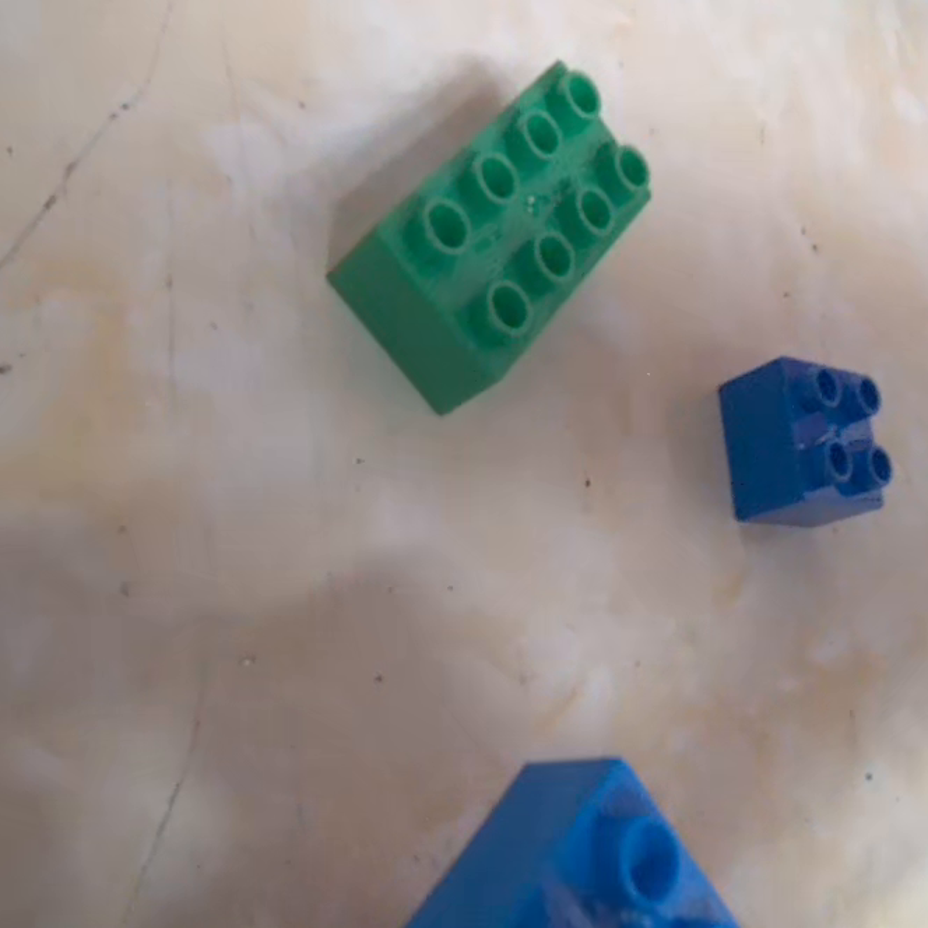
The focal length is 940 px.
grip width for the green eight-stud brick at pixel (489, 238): 30 mm
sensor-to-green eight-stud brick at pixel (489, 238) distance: 165 mm
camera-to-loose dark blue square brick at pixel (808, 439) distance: 213 mm
